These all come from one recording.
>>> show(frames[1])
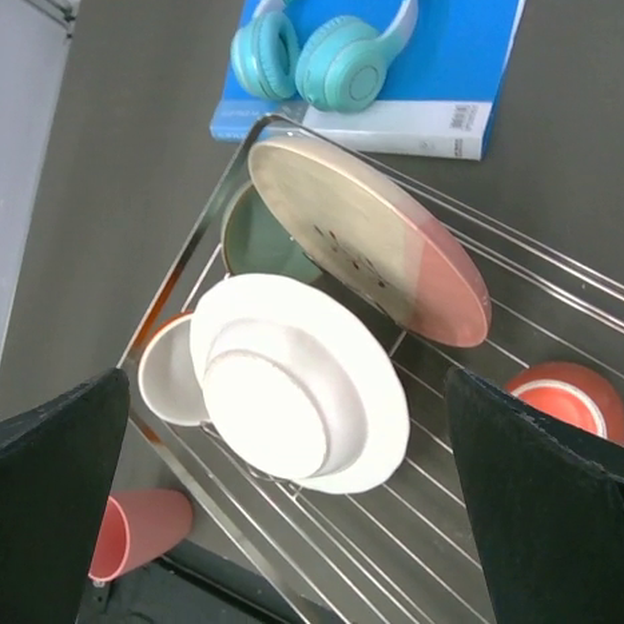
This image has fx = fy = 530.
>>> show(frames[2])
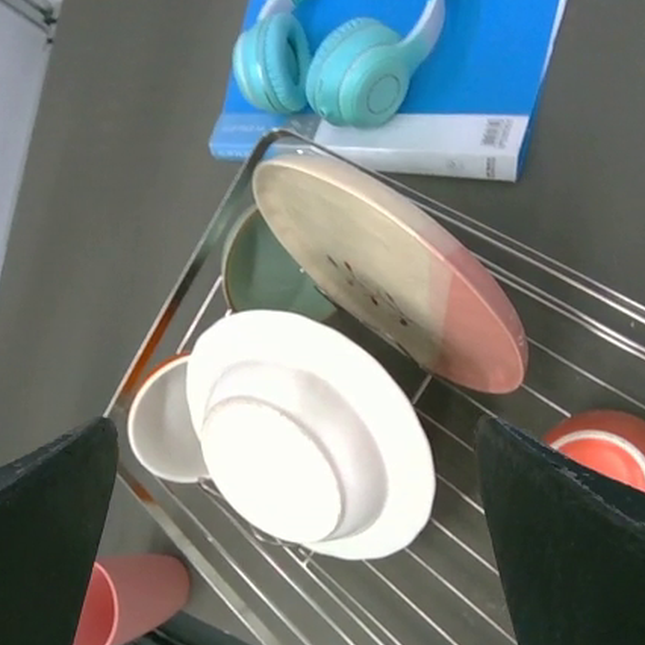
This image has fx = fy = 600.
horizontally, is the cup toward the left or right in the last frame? left
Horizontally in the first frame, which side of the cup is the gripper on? right
